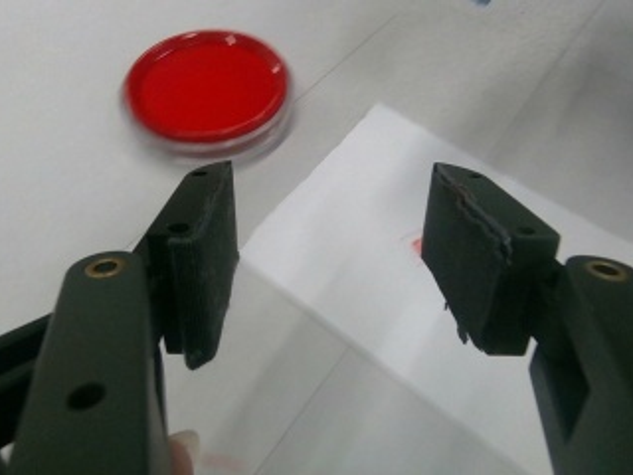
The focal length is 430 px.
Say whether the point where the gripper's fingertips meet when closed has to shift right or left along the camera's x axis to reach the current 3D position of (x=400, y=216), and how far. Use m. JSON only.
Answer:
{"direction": "right", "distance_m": 0.034}

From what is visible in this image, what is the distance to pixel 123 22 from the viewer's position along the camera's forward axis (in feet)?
0.796

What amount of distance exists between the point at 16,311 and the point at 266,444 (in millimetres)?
102

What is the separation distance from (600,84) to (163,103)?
226 mm

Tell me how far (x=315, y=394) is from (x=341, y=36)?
7.69 inches

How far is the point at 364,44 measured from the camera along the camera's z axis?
9.46 inches

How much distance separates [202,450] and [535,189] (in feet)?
0.554

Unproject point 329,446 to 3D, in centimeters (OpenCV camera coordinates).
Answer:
(0.4, 6.5, 13.4)

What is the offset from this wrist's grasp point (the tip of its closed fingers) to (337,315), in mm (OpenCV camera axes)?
(6, 33, 48)

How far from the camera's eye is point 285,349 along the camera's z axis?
0.490 feet

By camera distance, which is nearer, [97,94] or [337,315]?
[337,315]

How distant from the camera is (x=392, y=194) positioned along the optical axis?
0.186 metres

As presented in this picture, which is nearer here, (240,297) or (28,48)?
(240,297)

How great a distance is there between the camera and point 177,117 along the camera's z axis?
187 millimetres

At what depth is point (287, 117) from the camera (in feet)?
0.673

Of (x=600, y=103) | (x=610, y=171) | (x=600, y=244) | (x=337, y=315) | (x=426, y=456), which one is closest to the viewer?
(x=426, y=456)

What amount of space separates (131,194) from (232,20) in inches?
5.13

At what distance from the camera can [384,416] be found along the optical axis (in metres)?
0.139

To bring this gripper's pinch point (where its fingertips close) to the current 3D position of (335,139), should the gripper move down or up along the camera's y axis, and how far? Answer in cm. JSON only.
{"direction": "up", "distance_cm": 4.1}

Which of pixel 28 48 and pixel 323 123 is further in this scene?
pixel 28 48

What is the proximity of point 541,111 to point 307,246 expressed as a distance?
0.467 feet

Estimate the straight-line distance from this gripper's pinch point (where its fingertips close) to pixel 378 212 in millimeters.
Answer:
77

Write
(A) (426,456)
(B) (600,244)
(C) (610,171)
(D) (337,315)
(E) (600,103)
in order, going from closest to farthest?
(A) (426,456), (D) (337,315), (B) (600,244), (C) (610,171), (E) (600,103)

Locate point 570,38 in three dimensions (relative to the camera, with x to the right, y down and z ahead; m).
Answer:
(0.148, -0.116, 0.253)

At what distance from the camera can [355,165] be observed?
0.194 meters

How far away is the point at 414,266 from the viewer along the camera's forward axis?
0.169 metres

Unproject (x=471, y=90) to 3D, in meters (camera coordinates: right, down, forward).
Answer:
(0.080, -0.076, 0.224)
